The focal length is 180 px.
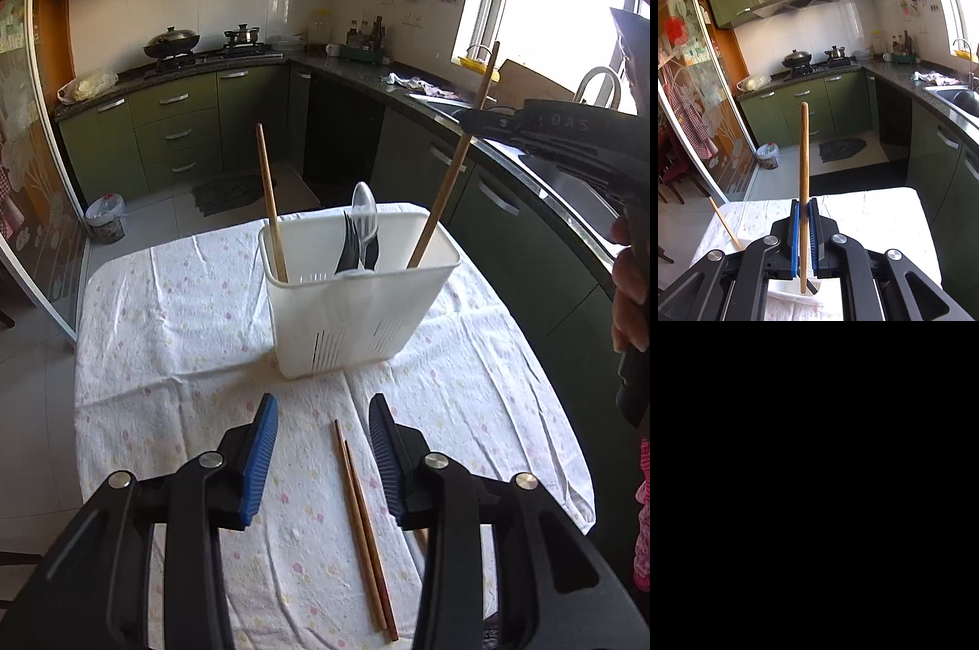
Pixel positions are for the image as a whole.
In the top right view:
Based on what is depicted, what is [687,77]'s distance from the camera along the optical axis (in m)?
0.91

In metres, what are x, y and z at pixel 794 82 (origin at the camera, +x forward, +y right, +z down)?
(1.534, -0.208, -0.725)

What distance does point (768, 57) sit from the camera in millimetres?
1831

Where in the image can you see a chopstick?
(804, 174)

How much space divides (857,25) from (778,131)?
1592 millimetres

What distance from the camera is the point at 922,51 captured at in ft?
3.83

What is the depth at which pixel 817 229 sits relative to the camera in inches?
3.26

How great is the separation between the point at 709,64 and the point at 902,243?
1.74m

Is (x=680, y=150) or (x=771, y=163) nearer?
(x=680, y=150)

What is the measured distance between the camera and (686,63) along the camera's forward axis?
35.00 inches

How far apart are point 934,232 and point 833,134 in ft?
4.72

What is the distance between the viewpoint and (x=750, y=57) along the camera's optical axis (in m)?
1.81

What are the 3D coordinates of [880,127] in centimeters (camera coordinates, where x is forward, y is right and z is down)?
(149.9, 55.2, -29.5)

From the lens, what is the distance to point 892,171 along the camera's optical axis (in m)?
1.42

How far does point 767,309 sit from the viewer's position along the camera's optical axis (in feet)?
0.80

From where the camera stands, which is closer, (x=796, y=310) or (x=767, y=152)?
(x=796, y=310)

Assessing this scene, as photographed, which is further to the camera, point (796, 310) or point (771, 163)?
point (771, 163)

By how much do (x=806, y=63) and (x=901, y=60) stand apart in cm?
95.3
